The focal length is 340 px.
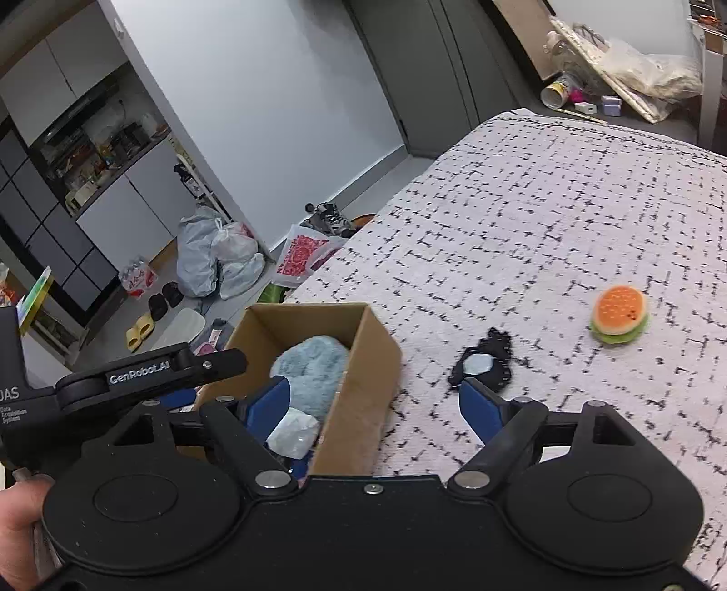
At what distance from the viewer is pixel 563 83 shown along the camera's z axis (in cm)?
63.5

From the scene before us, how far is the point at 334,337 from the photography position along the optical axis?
0.340m

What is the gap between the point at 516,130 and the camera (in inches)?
22.17

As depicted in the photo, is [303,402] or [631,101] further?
[631,101]

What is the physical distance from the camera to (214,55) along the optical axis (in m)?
0.934

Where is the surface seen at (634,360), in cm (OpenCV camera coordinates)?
(23.1, 5.3, 23.1)

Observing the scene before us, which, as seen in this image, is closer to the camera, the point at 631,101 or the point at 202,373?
the point at 202,373

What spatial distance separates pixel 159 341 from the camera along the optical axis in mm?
1452

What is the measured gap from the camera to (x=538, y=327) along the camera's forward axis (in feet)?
0.994

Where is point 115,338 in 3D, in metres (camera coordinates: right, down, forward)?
(-1.727, 0.256, 1.783)

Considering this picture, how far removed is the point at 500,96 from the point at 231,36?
1073mm

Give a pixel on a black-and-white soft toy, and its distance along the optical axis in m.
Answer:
(484, 366), 0.290 m

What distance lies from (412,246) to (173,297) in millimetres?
1636

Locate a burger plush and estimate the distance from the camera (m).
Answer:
(619, 316), 0.237 m

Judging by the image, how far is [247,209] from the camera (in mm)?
1304

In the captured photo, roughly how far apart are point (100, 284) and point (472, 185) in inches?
120.56

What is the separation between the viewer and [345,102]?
1.380m

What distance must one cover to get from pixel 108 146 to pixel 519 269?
2.845m

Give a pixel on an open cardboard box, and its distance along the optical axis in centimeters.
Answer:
[364,364], 26.9 centimeters

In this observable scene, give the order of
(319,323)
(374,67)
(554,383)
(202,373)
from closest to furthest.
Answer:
(202,373) → (554,383) → (319,323) → (374,67)
